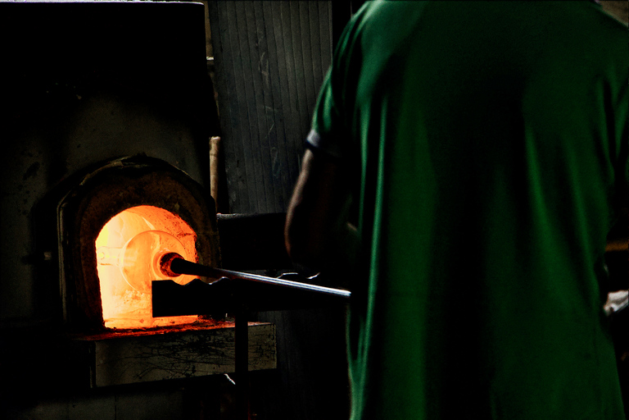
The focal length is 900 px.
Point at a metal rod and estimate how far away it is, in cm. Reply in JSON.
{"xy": [219, 272], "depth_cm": 240.9}
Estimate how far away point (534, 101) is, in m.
1.504
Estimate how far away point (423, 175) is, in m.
1.530
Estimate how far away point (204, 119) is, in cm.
294.7
